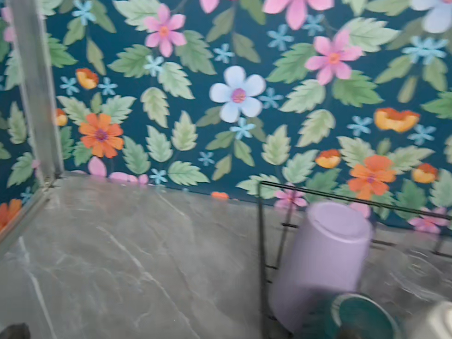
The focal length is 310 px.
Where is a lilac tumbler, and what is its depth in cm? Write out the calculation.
Position in the image: (320, 270)
Edges: (289, 330), (352, 209)
Size in pixels = sqrt((352 - 289)^2 + (330 - 209)^2) = 136 px
True size ≈ 14.4 cm
Depth = focal length * true size / size in pixels = 310 * 14.4 / 136 = 32.8 cm
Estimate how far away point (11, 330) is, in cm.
9.2
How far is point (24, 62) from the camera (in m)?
0.525
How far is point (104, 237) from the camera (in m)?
0.477
